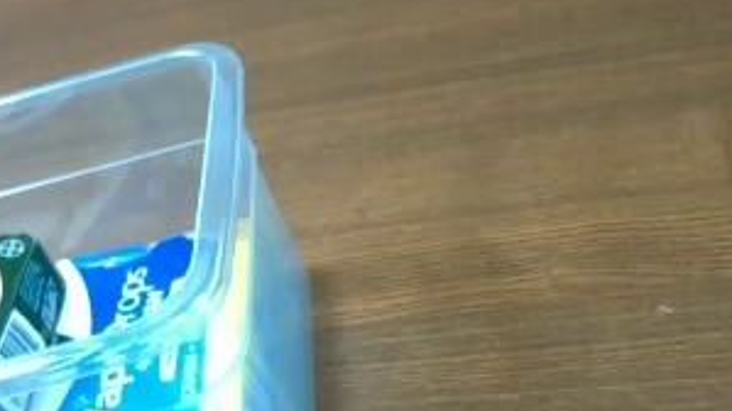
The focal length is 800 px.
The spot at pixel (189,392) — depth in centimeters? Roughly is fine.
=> 26 cm
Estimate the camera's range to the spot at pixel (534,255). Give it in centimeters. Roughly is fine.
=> 30 cm
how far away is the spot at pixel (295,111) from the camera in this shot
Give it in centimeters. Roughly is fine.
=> 43 cm
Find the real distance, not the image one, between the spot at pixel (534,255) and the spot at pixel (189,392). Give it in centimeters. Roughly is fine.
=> 13 cm
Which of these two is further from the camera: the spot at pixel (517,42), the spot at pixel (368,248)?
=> The spot at pixel (517,42)
